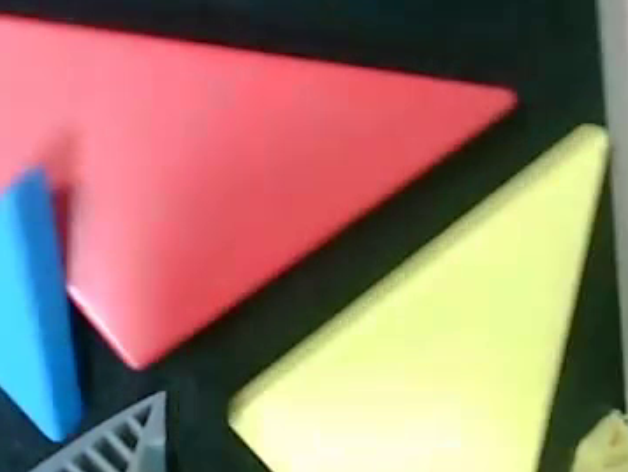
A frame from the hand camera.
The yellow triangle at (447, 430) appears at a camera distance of 13 centimetres.
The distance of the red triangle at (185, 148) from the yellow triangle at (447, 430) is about 6 centimetres.
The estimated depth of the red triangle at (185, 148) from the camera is 11 centimetres.
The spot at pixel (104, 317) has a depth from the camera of 12 centimetres.
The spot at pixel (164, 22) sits 11 centimetres from the camera.
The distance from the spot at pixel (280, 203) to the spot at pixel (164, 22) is 3 centimetres.
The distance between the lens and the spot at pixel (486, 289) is 12 centimetres.
